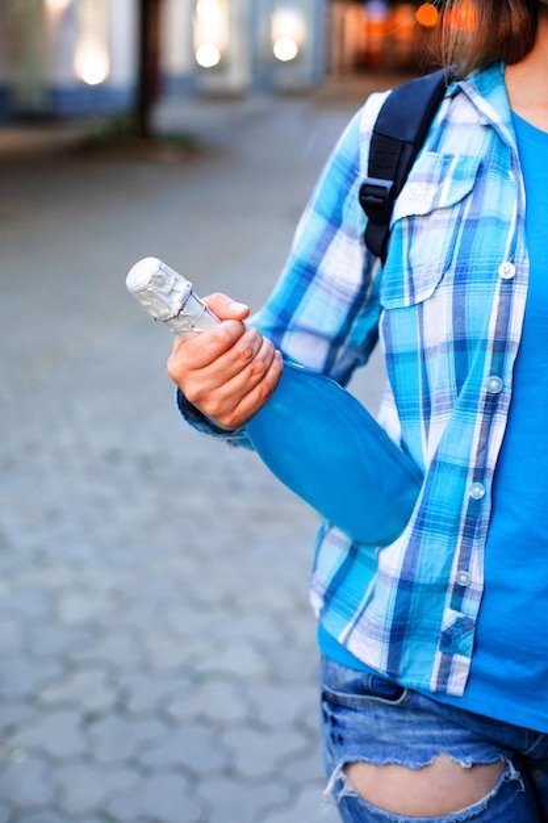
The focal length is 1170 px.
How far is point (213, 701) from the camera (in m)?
3.502
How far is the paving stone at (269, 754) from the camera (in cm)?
330.5
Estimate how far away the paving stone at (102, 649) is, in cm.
378.3
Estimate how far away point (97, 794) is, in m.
3.123
